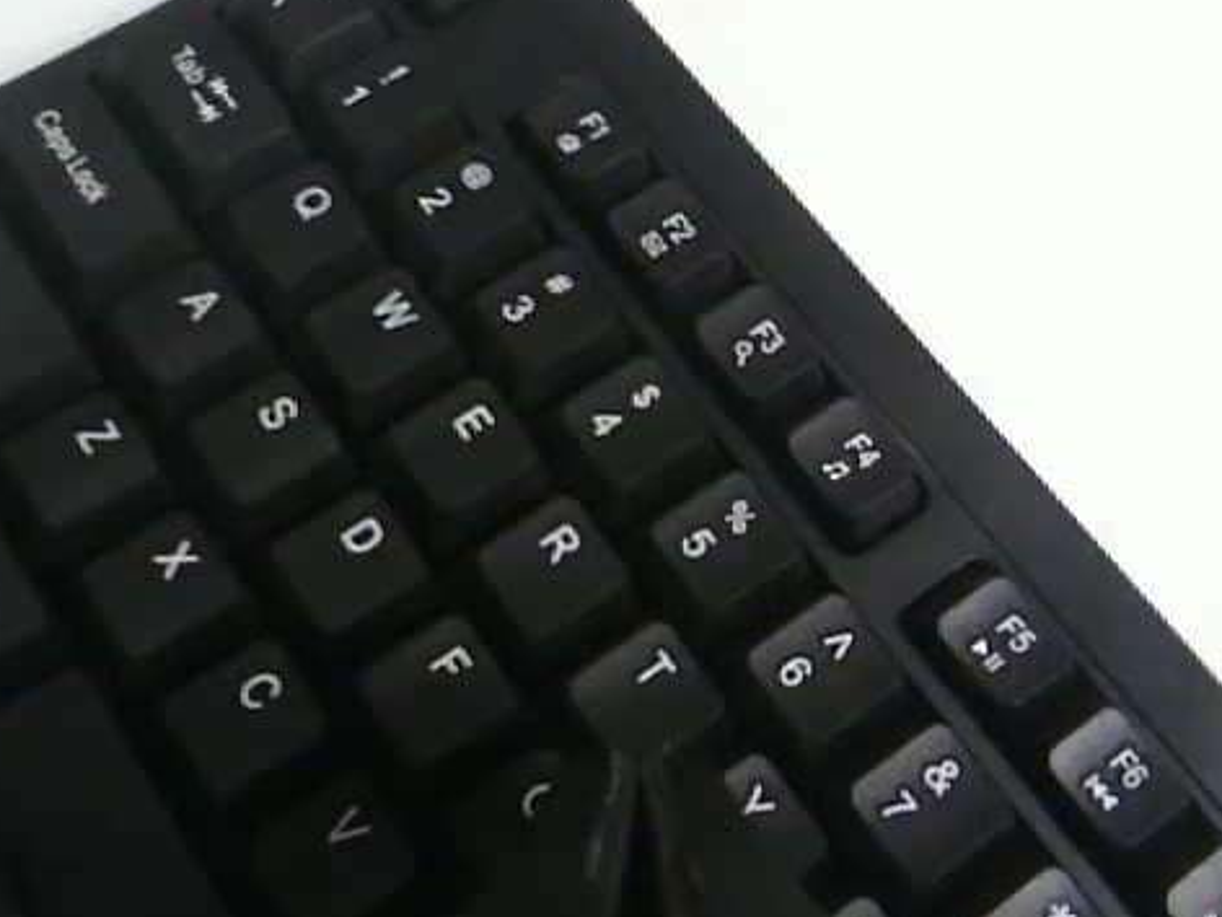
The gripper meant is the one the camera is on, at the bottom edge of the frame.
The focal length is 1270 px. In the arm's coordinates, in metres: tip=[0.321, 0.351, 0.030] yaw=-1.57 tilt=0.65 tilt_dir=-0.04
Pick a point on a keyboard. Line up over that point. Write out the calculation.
Keyboard: at (185, 449)
Spot straight below the gripper: (624, 912)
Offset right in the picture: about -0.054 m
Offset up in the picture: about 0.053 m
Picture right, in the arm's axes = (cos(yaw), sin(yaw)) = (cos(-1.57), sin(-1.57)) = (0.001, -1.000)
Picture up, in the arm's axes = (-sin(yaw), cos(yaw)) = (1.000, 0.001)
Move = offset right * picture right + offset up * picture up = -0.054 * (0.001, -1.000) + 0.053 * (1.000, 0.001) = (0.053, 0.054) m
New position = tip + move = (0.321, 0.351) + (0.053, 0.054) = (0.374, 0.405) m
Length of the move = sqrt(0.053^2 + 0.054^2) = 0.076 m
Lined up before the move (within 0.02 m)? 0.076 >= 0.02, so no
